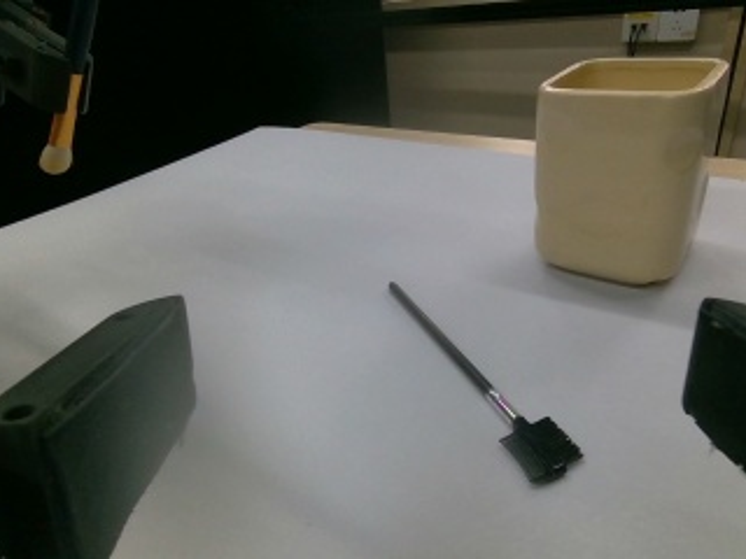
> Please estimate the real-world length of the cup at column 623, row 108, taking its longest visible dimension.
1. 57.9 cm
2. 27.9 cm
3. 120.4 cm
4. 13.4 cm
4
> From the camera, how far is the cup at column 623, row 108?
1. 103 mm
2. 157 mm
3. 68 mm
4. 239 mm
4
